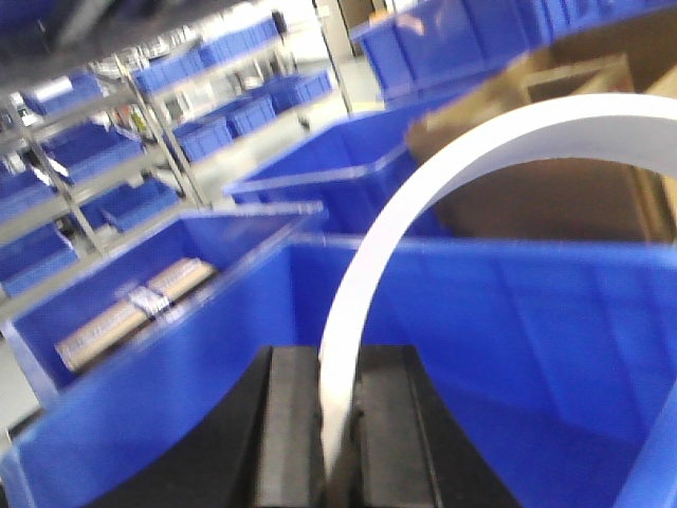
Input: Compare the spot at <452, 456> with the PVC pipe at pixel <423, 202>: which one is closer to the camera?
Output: spot at <452, 456>
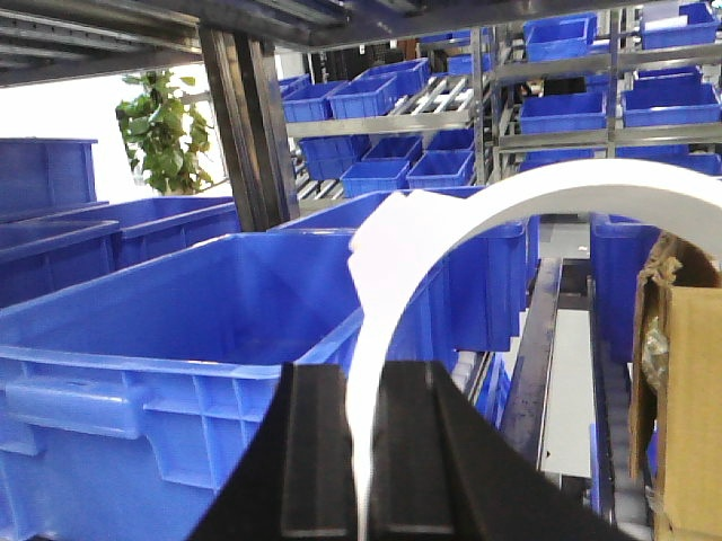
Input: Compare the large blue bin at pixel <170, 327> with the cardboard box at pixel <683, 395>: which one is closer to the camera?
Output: cardboard box
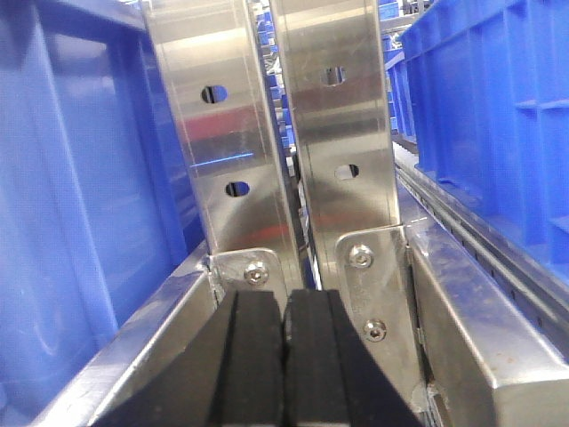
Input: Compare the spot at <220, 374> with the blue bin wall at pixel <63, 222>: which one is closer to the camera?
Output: spot at <220, 374>
